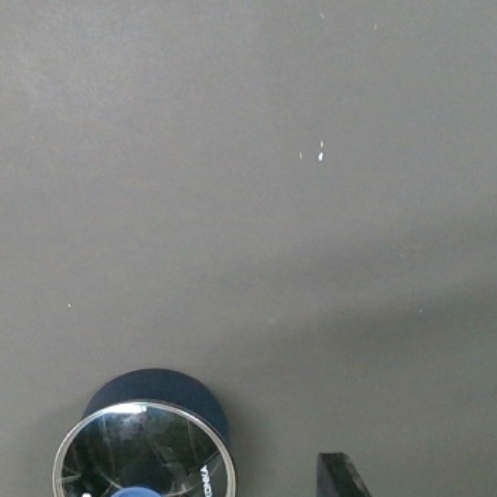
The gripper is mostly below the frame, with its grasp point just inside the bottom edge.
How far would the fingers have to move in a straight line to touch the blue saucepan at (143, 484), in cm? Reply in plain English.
Distance from the fingertips to the blue saucepan at (143, 484): 38.8 cm.
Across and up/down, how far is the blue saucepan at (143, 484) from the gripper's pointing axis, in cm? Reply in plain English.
You'd move 2.8 cm left and 16.2 cm down.
